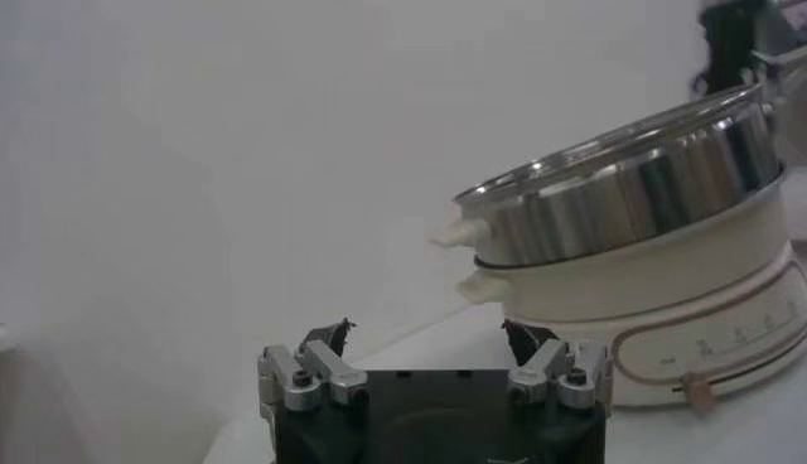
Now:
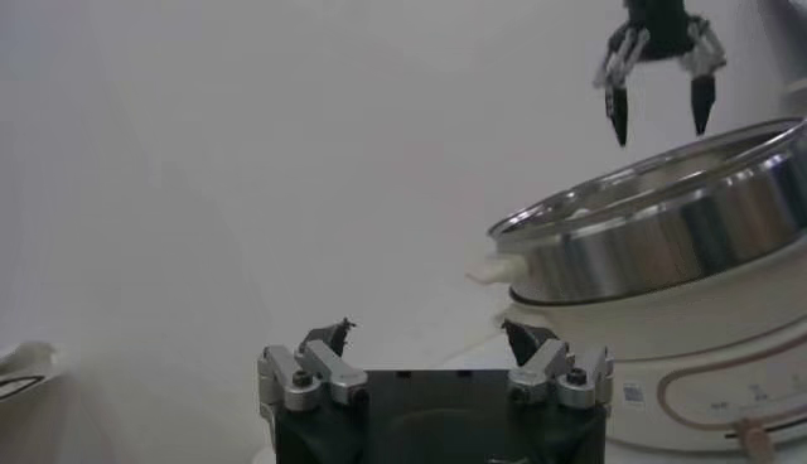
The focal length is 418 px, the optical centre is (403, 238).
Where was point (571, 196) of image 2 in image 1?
[538, 167]
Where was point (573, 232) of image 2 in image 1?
[534, 193]
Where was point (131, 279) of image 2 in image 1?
[86, 250]
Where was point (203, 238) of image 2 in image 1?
[164, 208]
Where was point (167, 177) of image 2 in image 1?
[124, 143]
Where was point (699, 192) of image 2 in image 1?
[655, 151]
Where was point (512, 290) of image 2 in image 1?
[476, 256]
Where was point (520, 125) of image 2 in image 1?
[491, 100]
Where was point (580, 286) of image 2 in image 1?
[541, 248]
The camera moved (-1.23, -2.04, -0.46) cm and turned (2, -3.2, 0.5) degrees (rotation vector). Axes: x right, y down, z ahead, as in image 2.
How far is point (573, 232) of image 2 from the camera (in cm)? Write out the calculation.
In image 1: (534, 193)
Lens distortion: small
Corrected for the turn = (534, 193) rotated by (-2, 3.2, -0.5) degrees = (559, 206)
Parallax in y = 206 - 232 = -26 px
Pixels from centre = 206 - 238 = -32 px
Depth = (focal length × move down - pixels from centre × move ahead) / parallax = (418 × (-2.04) - (-32) × (-0.46)) / (-26) = (-852.72 - 14.72) / (-26) = -867.44 / (-26) = 33.4 cm
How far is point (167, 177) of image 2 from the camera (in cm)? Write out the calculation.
In image 1: (124, 143)
Lens distortion: small
Corrected for the turn = (124, 143) rotated by (-2, 3.2, -0.5) degrees = (158, 163)
Parallax in y = 163 - 177 = -14 px
Pixels from centre = 163 - 238 = -75 px
Depth = (focal length × move down - pixels from centre × move ahead) / parallax = (418 × (-2.04) - (-75) × (-0.46)) / (-14) = (-852.72 - 34.5) / (-14) = -887.22 / (-14) = 63.4 cm
